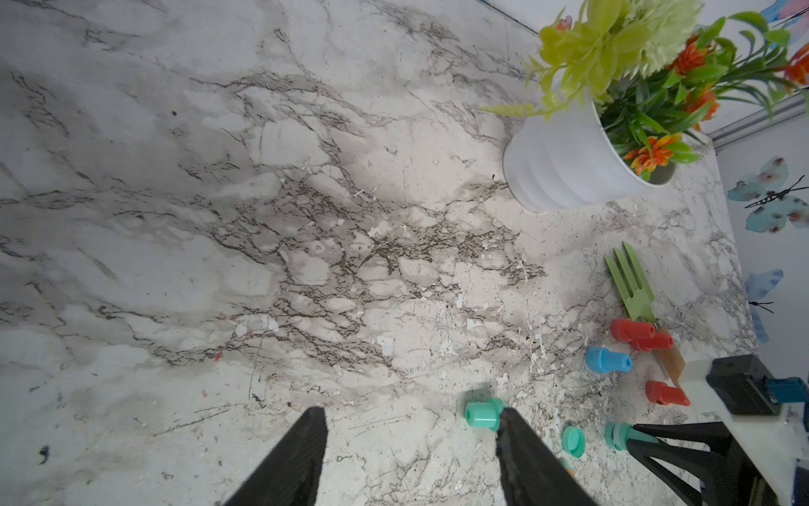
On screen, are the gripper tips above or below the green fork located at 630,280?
below
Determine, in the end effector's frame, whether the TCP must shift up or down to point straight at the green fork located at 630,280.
down
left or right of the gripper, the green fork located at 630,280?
right
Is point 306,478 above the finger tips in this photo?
no
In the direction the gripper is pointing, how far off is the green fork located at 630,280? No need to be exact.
269 mm
